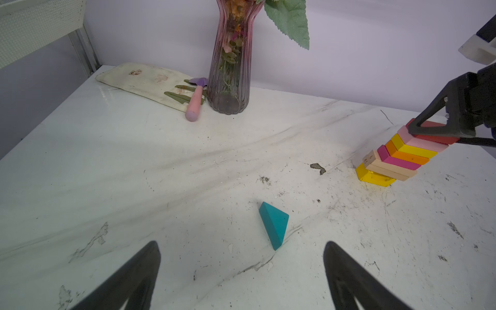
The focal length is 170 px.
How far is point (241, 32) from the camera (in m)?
0.311
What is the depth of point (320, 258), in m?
0.245
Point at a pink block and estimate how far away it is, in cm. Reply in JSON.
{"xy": [386, 157], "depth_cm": 30.4}
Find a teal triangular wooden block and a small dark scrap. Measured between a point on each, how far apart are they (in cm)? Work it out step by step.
Teal triangular wooden block: pixel (274, 217), depth: about 24.1 cm
Small dark scrap: pixel (316, 166), depth: about 35.8 cm
Difference across the image: about 12.0 cm
Depth difference = 35.8 - 24.1 = 11.7 cm
Straight-line distance = sqrt(difference across the image^2 + depth difference^2) = sqrt(12.0^2 + 11.7^2) = 16.8 cm
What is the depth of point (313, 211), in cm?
29.1
